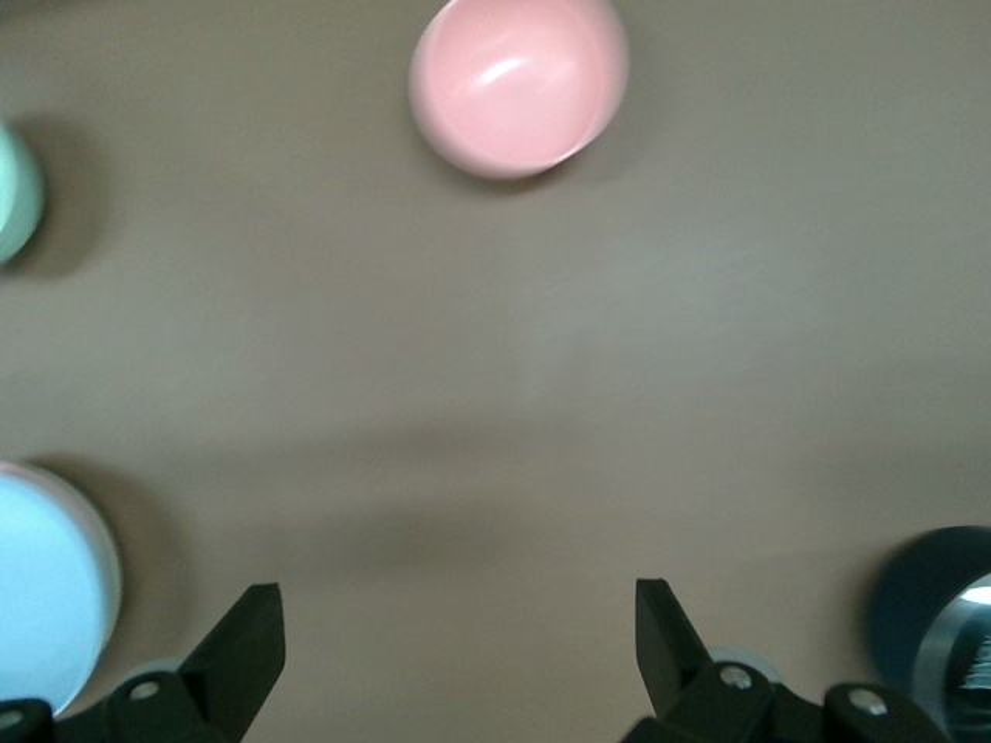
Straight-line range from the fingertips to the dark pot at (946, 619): 0.37 m.
